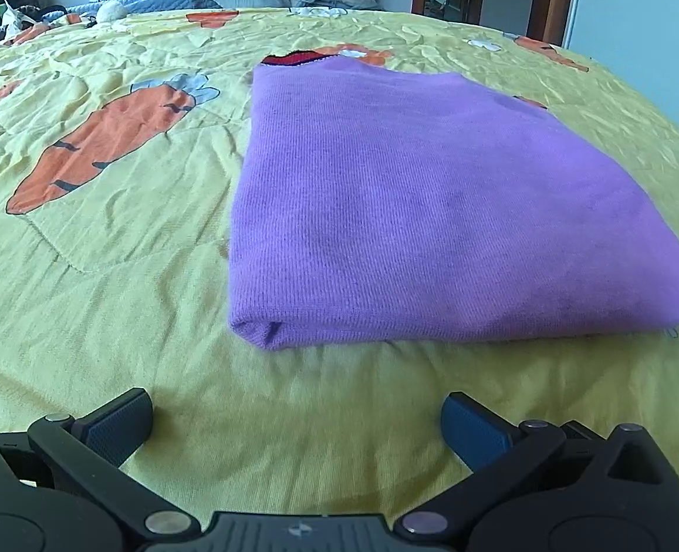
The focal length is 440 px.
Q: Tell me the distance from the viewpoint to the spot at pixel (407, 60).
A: 46.5 centimeters.
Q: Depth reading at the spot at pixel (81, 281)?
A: 17.9 centimeters.
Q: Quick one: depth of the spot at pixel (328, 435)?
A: 13.7 centimeters.
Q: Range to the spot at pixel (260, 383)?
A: 15.0 centimeters.
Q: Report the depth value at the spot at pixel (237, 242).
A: 17.8 centimeters.
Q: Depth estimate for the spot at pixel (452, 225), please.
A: 19.2 centimeters.
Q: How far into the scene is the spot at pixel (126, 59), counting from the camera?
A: 43.1 centimeters.
